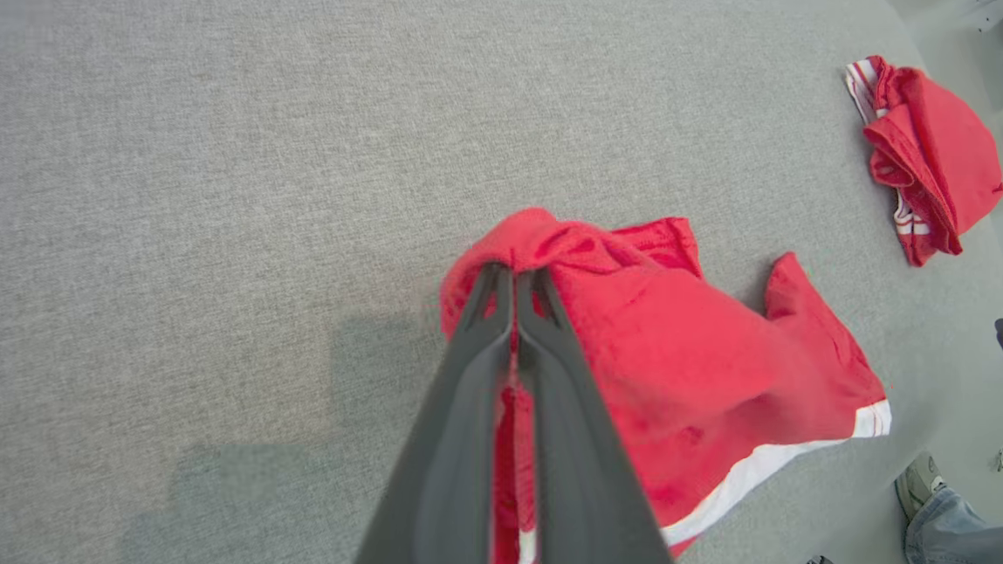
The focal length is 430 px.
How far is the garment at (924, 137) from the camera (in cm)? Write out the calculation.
True size ~ 15.7 cm
Endpoints: (897, 68), (963, 233)
Apparent size = sqrt((963 - 897)**2 + (233 - 68)**2) = 178 px
Depth = focal length * true size / apparent size = 430 * 15.7 / 178 = 37.9 cm
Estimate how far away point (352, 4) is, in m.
0.238
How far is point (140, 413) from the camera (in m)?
0.161
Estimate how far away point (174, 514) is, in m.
0.158
